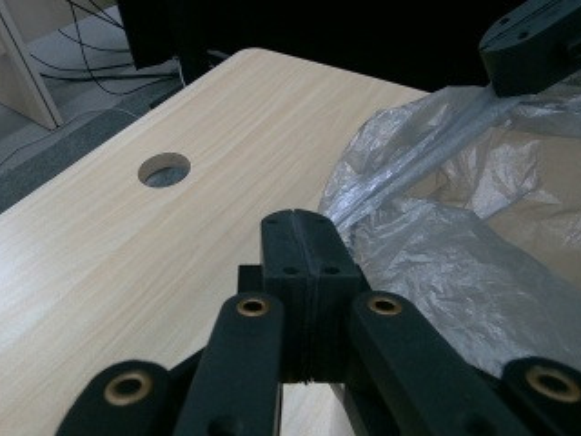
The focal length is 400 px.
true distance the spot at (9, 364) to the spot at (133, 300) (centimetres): 8.4
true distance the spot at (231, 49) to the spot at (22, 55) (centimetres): 72.7
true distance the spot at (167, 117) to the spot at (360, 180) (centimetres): 32.9
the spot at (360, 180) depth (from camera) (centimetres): 15.1
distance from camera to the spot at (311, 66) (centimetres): 49.1
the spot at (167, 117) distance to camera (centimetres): 42.2
